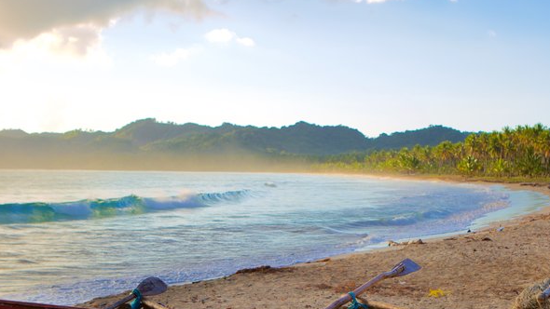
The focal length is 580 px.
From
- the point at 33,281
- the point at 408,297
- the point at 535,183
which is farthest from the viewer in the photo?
the point at 535,183

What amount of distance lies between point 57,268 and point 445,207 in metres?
27.8

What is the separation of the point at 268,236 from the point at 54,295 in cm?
1128

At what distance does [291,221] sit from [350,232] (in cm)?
590

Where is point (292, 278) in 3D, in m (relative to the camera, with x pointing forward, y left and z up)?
(12.67, -0.39, -2.75)

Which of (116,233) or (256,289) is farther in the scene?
(116,233)

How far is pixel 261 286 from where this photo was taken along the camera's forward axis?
11903mm

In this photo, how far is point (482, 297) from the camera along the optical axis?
982cm

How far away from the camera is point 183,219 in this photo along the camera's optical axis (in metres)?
31.5

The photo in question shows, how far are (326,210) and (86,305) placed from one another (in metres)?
25.7

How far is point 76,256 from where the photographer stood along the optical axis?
58.3 ft

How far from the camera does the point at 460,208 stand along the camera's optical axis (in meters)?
36.8

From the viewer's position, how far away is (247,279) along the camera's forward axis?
12.7m

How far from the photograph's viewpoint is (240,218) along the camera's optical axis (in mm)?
31294

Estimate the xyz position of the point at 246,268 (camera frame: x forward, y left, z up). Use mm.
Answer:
(14652, 697, -2891)

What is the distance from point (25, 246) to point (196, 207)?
73.9 feet

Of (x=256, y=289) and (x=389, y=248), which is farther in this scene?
(x=389, y=248)

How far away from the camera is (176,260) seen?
55.5 ft

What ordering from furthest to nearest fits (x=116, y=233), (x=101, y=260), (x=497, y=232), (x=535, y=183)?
(x=535, y=183) > (x=116, y=233) > (x=497, y=232) > (x=101, y=260)

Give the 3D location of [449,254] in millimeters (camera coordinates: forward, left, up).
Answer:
(14803, -4621, -2653)

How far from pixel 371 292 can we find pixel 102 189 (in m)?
65.2

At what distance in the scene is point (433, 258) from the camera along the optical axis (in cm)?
1439

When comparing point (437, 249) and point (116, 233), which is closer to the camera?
point (437, 249)
